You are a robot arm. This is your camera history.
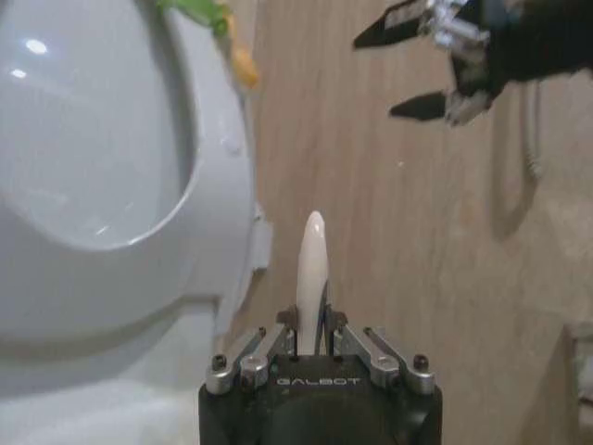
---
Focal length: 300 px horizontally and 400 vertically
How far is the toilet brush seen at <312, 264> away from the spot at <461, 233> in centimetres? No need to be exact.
About 46 centimeters apart.

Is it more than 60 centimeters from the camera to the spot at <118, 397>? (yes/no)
No.

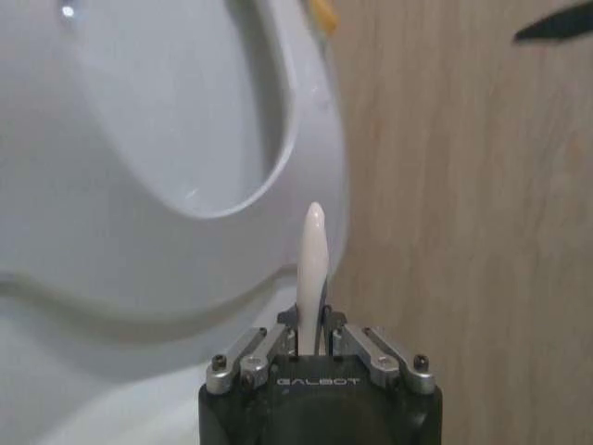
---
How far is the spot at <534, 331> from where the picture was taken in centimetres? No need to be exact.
I'd say 49 centimeters.

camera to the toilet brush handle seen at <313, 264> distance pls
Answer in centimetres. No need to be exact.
Roughly 19 centimeters.

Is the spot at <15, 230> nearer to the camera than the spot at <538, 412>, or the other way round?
The spot at <15, 230>, I think.

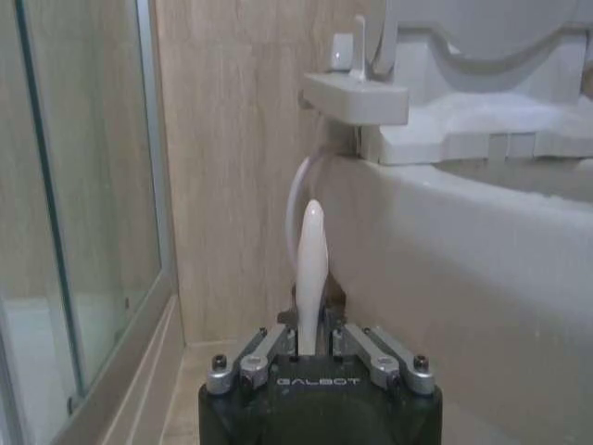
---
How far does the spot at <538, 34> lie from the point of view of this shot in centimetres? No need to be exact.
The camera is 45 centimeters from the spot at <538, 34>.

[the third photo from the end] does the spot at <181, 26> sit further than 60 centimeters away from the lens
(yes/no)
No.

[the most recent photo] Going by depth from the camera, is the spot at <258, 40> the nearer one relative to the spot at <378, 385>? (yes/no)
No.

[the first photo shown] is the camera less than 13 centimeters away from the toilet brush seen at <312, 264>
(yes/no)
No.

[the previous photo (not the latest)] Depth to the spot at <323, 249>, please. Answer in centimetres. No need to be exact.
About 19 centimeters from the camera.

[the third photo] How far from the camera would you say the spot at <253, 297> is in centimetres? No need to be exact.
It's 84 centimeters away.

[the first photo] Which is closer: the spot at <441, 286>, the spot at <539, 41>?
It looks like the spot at <539, 41> is nearer.

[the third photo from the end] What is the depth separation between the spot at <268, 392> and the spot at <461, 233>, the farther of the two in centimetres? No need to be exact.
It's 43 centimeters deeper.

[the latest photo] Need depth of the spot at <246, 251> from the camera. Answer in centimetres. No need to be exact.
That's 81 centimeters.

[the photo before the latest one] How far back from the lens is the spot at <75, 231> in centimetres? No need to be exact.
18 centimeters or so.

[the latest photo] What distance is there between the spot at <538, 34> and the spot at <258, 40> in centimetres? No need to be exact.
The distance is about 56 centimeters.

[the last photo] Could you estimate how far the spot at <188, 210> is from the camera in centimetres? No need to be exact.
Depth: 78 centimeters.

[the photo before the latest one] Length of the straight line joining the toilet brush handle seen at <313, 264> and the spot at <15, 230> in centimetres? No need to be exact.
It comes to 17 centimeters.

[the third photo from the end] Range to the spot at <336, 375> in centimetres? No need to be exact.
About 12 centimeters.

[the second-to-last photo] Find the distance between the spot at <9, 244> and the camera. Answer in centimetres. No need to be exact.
17 centimeters, roughly.

